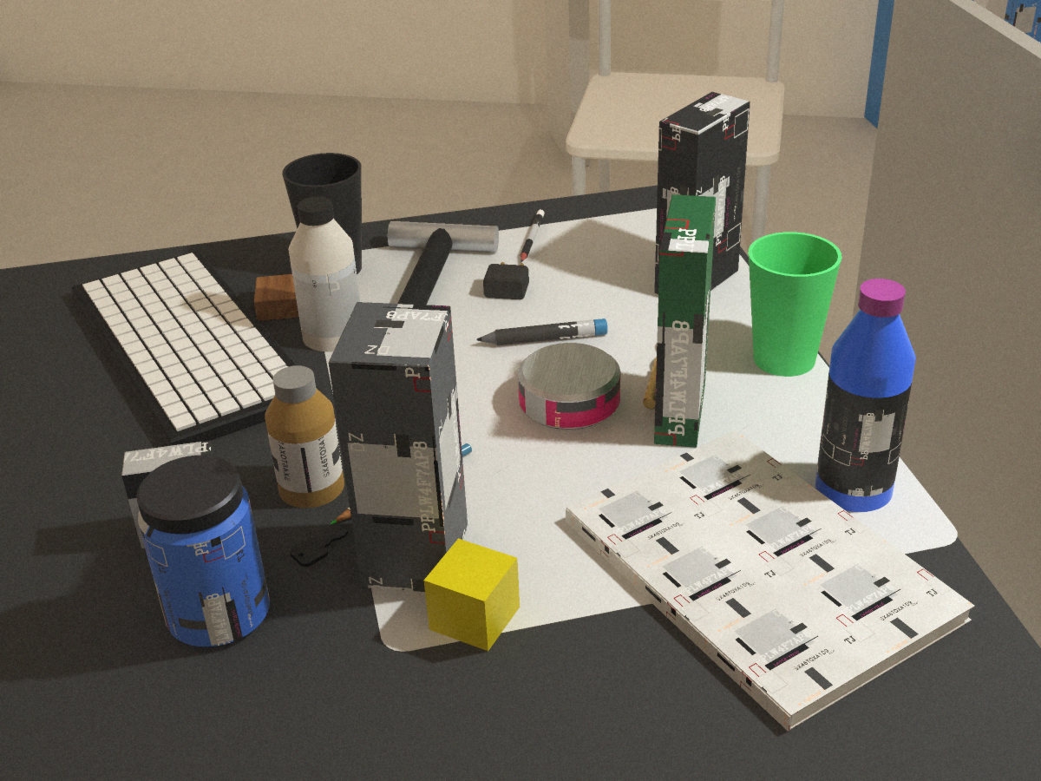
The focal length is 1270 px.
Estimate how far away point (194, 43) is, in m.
4.11
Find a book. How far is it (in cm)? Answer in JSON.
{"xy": [768, 575], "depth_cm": 87.1}
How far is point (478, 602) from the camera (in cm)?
81.9
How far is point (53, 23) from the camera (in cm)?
416.4
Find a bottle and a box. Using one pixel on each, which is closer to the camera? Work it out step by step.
Bottle: at (323, 274), depth: about 110.3 cm
Box: at (684, 318), depth: about 94.7 cm
Comparison: 94.7 < 110.3
Closer: box
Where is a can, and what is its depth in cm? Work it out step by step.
Pixel: (569, 385)
Edges: (518, 386), (619, 386)
Size in pixels = 619 - 518 = 101 px
Physical size: about 8.3 cm
Distance from the camera = focal length * physical size / size in pixels = 1270 * 8.3 / 101 = 104.4 cm
